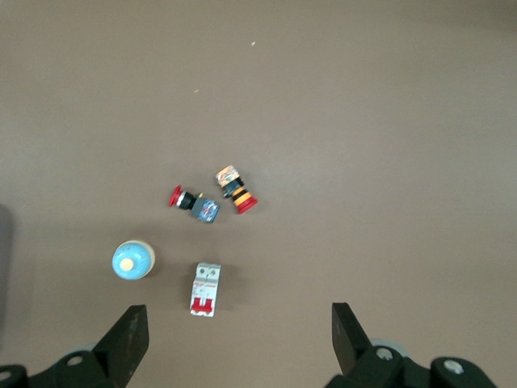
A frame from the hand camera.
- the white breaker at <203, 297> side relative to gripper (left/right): left
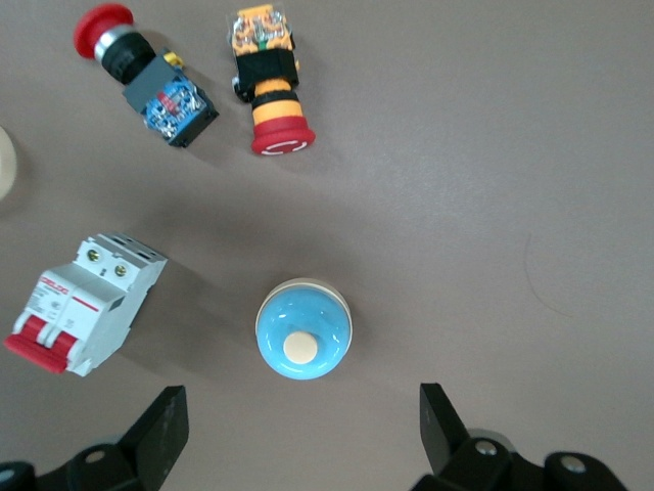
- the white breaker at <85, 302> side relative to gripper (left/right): left
